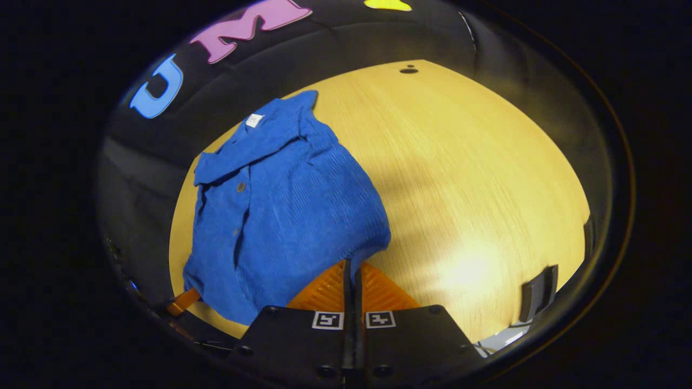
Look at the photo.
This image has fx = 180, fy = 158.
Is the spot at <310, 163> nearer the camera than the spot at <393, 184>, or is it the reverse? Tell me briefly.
The spot at <393, 184>, I think.

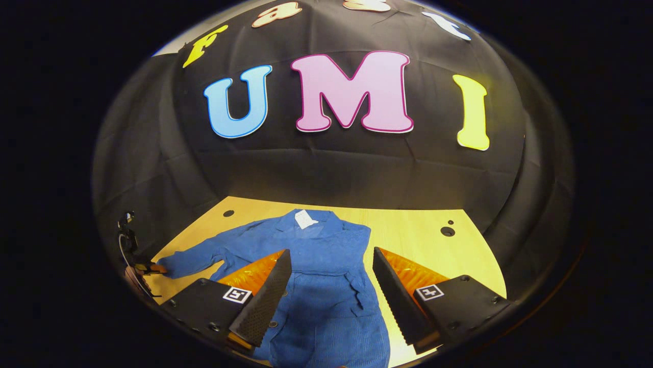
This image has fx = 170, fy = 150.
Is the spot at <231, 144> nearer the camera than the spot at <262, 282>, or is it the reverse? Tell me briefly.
The spot at <262, 282>, I think.

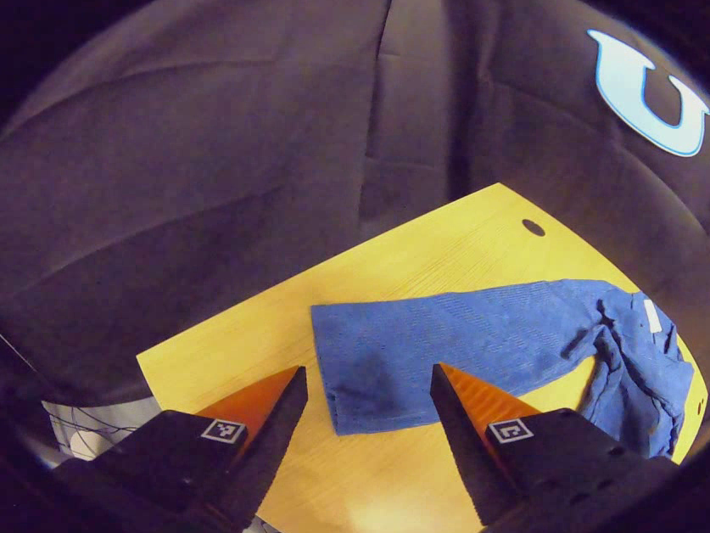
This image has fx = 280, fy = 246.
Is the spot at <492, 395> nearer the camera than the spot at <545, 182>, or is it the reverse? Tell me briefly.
The spot at <492, 395>, I think.

